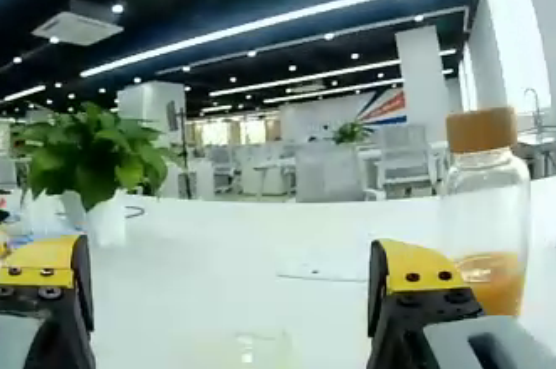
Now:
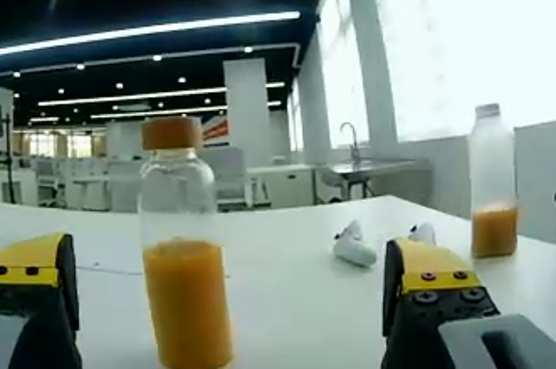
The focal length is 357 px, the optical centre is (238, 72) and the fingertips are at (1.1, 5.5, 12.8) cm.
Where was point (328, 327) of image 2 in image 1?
out of view
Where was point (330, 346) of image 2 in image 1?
out of view
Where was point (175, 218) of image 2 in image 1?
[496, 226]
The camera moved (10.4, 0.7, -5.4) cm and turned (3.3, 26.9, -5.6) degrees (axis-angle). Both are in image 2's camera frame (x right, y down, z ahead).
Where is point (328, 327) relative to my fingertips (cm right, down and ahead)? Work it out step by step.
In image 1: out of view, so can't triangulate
Estimated depth ≈ 27.9 cm
Right of the camera ≈ 8.9 cm
Down from the camera ≈ 25.4 cm
From the fingertips = (right, down, depth) - fingertips = (8.9, 25.4, 27.9) - (1.1, 5.5, 12.8) = (7.8, 19.9, 15.1) cm
Between the fingers? no
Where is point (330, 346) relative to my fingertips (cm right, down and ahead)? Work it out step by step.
In image 1: out of view, so can't triangulate
Estimated depth ≈ 24.2 cm
Right of the camera ≈ 8.2 cm
Down from the camera ≈ 24.6 cm
From the fingertips = (right, down, depth) - fingertips = (8.2, 24.6, 24.2) - (1.1, 5.5, 12.8) = (7.1, 19.1, 11.4) cm
Between the fingers? no
